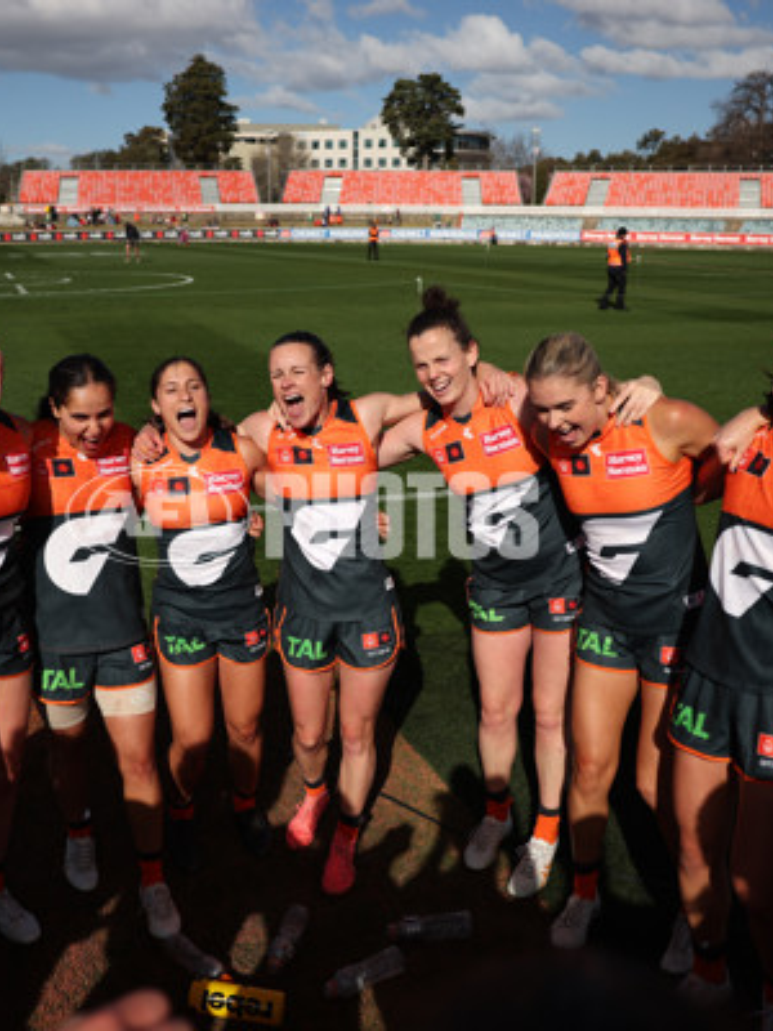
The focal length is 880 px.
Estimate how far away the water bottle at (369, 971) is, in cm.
390.0
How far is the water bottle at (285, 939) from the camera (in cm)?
414.5
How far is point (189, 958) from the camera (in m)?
4.059
